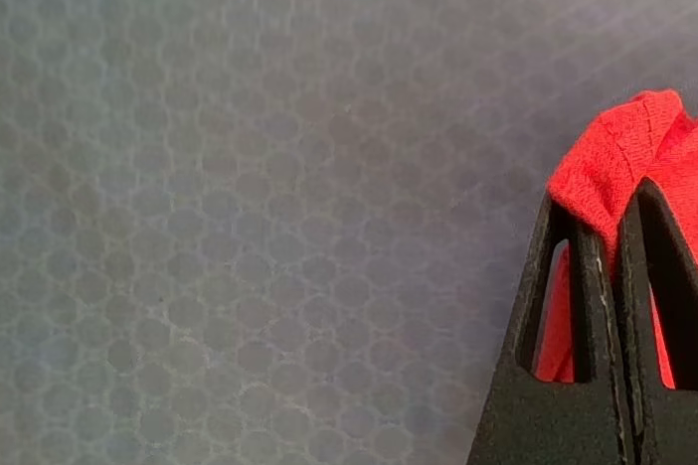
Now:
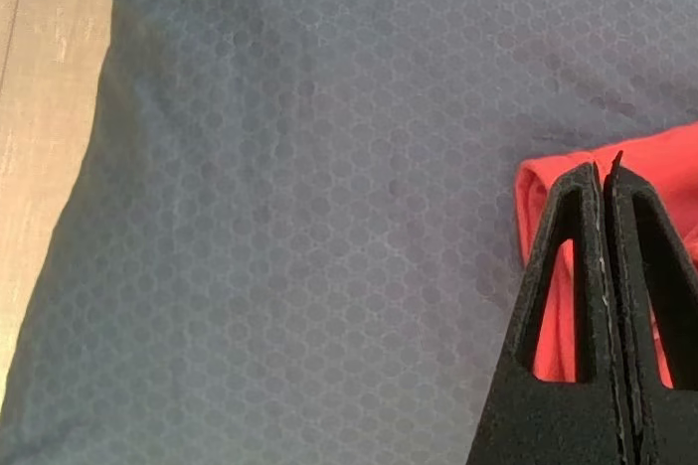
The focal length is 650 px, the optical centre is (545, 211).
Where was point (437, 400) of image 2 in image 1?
out of view
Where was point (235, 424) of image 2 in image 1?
out of view
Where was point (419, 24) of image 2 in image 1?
[365, 462]
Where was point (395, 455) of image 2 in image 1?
out of view
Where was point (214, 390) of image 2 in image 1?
out of view
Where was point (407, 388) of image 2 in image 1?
out of view
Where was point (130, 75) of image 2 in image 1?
out of view
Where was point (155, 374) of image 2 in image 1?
out of view
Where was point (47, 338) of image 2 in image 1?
out of view
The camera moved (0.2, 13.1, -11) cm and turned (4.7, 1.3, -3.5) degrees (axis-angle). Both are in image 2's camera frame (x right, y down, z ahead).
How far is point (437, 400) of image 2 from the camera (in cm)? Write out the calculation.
Same point in image 1: out of view, so can't triangulate
Depth ≈ 23.3 cm
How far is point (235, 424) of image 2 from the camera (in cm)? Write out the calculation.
Same point in image 1: out of view, so can't triangulate
Depth ≈ 21.8 cm
